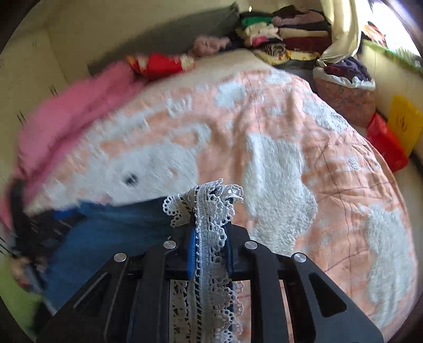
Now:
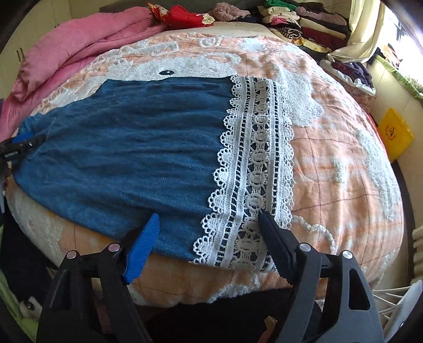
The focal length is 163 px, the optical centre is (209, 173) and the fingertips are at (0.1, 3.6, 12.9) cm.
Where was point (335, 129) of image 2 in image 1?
[329, 246]
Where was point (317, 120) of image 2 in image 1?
[303, 239]
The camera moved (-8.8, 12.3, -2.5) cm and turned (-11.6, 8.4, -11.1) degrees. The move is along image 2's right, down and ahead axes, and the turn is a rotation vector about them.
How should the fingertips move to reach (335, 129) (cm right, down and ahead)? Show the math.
Match in image 1: (329, 246)
Lens distortion: too large to triangulate
Depth by eye: about 16.5 cm
Right of the camera: about 17.1 cm
Down from the camera: about -6.0 cm
From the fingertips = (right, down, depth) - fingertips = (17.1, -6.0, 16.5) - (0.1, 3.6, 12.9) = (17.0, -9.6, 3.6) cm
Is that point where the fingertips would close? no
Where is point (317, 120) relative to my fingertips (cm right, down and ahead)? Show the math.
Match in image 1: (303, 239)
Lens distortion: too large to triangulate
Depth by eye: about 17.3 cm
Right of the camera: about 14.4 cm
Down from the camera: about -7.1 cm
From the fingertips = (right, down, depth) - fingertips = (14.4, -7.1, 17.3) - (0.1, 3.6, 12.9) = (14.3, -10.7, 4.4) cm
Is that point where the fingertips would close? no
